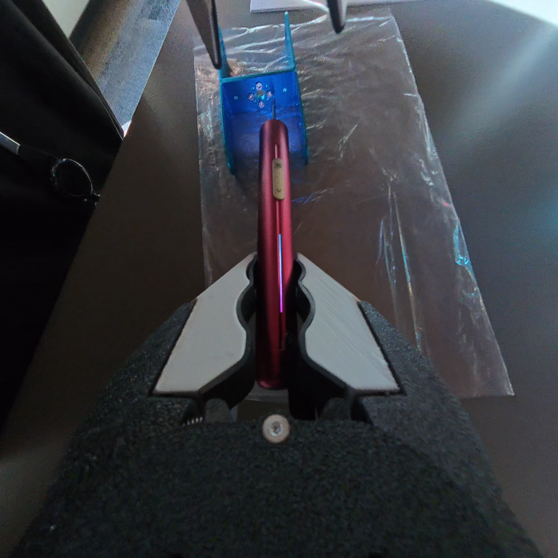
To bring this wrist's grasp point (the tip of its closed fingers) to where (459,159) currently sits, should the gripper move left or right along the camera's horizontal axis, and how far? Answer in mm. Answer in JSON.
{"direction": "right", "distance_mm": 132}

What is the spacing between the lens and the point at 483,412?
133mm

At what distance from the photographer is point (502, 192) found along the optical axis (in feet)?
0.53

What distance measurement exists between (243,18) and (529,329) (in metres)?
0.34

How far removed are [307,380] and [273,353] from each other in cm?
3.5

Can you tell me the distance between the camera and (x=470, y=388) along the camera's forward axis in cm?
13.6

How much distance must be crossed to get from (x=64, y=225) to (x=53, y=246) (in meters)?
0.02

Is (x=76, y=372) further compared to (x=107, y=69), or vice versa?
(x=107, y=69)

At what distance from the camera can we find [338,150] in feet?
0.58

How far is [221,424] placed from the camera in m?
0.05

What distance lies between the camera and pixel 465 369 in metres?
0.14

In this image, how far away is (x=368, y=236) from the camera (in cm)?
16.1

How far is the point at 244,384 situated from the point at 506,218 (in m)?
0.20

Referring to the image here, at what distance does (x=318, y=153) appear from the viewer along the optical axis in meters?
0.18

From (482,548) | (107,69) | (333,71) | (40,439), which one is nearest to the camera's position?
(482,548)

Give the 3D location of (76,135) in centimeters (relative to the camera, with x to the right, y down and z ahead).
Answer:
(-16.2, -11.4, 18.7)

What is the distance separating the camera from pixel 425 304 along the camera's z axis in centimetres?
14.9

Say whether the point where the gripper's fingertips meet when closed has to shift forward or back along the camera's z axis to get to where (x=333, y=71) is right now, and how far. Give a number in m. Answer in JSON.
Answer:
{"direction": "forward", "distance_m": 0.043}

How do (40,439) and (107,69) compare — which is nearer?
(40,439)

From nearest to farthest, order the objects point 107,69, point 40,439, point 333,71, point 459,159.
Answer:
point 40,439
point 459,159
point 333,71
point 107,69

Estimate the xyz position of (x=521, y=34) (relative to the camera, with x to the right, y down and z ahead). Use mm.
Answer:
(197, -199, 191)

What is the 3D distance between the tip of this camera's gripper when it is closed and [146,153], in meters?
0.14

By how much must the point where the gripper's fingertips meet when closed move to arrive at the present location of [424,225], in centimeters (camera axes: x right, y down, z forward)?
(10.0, -2.1, 0.8)

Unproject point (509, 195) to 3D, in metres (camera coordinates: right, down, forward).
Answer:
(0.158, -0.058, 0.161)

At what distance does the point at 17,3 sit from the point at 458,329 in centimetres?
36.6

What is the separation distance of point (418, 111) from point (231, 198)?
0.16 metres
